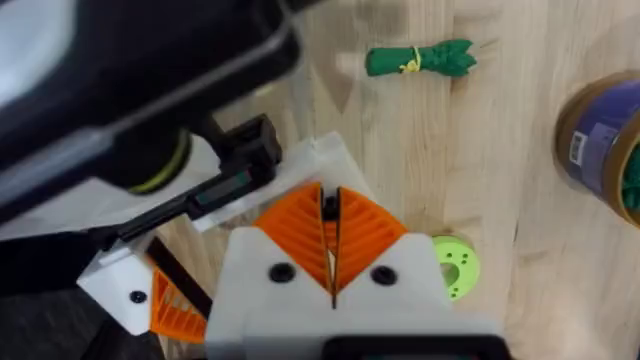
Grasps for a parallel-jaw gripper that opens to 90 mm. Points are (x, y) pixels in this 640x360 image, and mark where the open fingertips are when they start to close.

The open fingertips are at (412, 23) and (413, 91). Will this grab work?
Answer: Yes

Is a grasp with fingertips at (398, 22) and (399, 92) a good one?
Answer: Yes

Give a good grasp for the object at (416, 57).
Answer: [[415, 80], [419, 34]]

